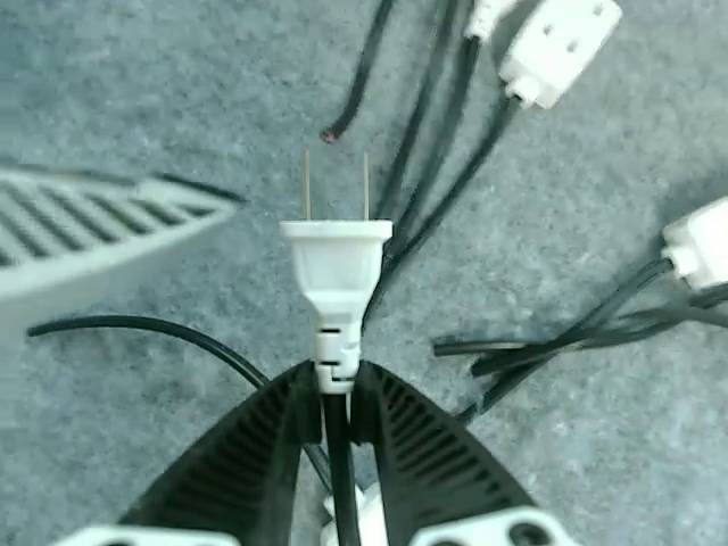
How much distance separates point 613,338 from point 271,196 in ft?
0.46

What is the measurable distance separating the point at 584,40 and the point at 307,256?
0.16 meters

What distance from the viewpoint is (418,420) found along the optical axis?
104mm

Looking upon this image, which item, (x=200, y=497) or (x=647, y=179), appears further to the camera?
(x=647, y=179)

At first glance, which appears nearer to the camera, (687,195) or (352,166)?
(352,166)

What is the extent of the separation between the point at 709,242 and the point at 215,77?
0.646ft

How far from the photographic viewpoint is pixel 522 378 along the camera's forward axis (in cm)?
18.9

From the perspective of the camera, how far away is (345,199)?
193 millimetres

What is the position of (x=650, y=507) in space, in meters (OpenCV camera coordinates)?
(0.101, 0.086, 0.189)

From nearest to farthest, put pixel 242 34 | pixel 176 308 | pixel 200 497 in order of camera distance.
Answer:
1. pixel 200 497
2. pixel 176 308
3. pixel 242 34

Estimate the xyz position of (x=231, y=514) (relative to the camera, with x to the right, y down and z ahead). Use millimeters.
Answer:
(-22, 37, 80)

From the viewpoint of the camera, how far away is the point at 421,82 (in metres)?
0.21

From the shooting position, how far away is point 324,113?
19.8 cm

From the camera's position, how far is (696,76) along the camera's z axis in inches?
8.99

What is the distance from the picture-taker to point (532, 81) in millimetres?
206

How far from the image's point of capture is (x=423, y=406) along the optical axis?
0.11 metres

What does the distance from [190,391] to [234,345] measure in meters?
0.02

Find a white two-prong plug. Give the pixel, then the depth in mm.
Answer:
(338, 256), 103 mm
